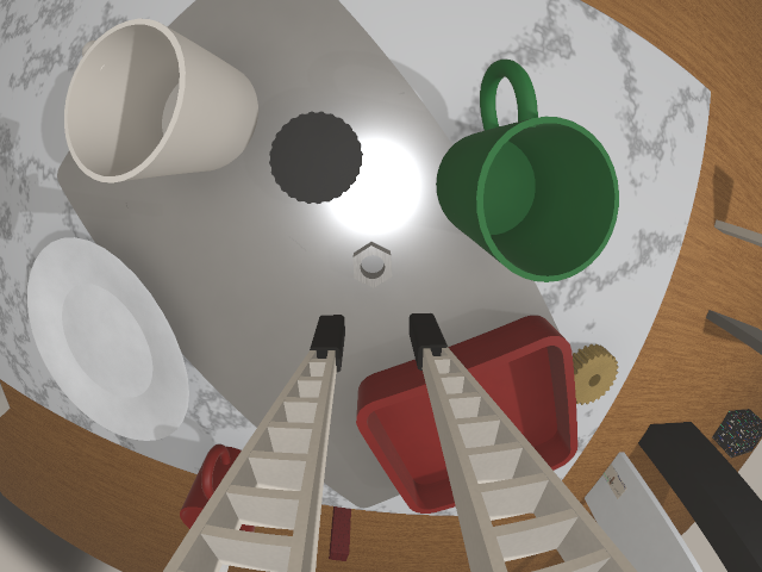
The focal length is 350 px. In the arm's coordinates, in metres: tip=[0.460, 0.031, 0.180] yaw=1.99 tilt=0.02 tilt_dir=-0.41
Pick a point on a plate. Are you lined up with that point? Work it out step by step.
Plate: at (106, 341)
Where the gripper would land: (375, 247)
Error right in the image ~ -0.263 m
Error up in the image ~ -0.084 m
Image right, in the arm's axes = (cos(yaw), sin(yaw)) = (cos(1.99), sin(1.99)) = (-0.407, 0.913)
Image up, in the arm's axes = (-sin(yaw), cos(yaw)) = (-0.913, -0.407)
Move = error right * image right + error up * image up = -0.263 * (-0.407, 0.913) + (-0.084) * (-0.913, -0.407) = (0.184, -0.206) m
Goal = tip + move = (0.460, 0.031) + (0.184, -0.206) = (0.644, -0.175) m
Distance to move = sqrt(0.184**2 + (-0.206)**2) = 0.276 m
Lined up (within 0.02 m)? 0.276 >= 0.02, so no
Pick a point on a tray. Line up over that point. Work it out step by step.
Tray: at (513, 387)
Where the gripper would land: (375, 247)
Error right in the image ~ 0.122 m
Error up in the image ~ -0.128 m
Image right, in the arm's axes = (cos(yaw), sin(yaw)) = (cos(1.99), sin(1.99)) = (-0.407, 0.913)
Image up, in the arm's axes = (-sin(yaw), cos(yaw)) = (-0.913, -0.407)
Move = error right * image right + error up * image up = 0.122 * (-0.407, 0.913) + (-0.128) * (-0.913, -0.407) = (0.067, 0.163) m
Goal = tip + move = (0.460, 0.031) + (0.067, 0.163) = (0.527, 0.194) m
Distance to move = sqrt(0.067**2 + 0.163**2) = 0.176 m
Lined up before the move (within 0.02 m)? 0.176 >= 0.02, so no
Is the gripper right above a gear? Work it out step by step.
Gear: at (597, 366)
Where the gripper would land: (375, 247)
Error right in the image ~ 0.195 m
Error up in the image ~ -0.102 m
Image right, in the arm's axes = (cos(yaw), sin(yaw)) = (cos(1.99), sin(1.99)) = (-0.407, 0.913)
Image up, in the arm's axes = (-sin(yaw), cos(yaw)) = (-0.913, -0.407)
Move = error right * image right + error up * image up = 0.195 * (-0.407, 0.913) + (-0.102) * (-0.913, -0.407) = (0.014, 0.220) m
Goal = tip + move = (0.460, 0.031) + (0.014, 0.220) = (0.474, 0.251) m
Distance to move = sqrt(0.014**2 + 0.220**2) = 0.220 m
Lined up (within 0.02 m)? 0.220 >= 0.02, so no
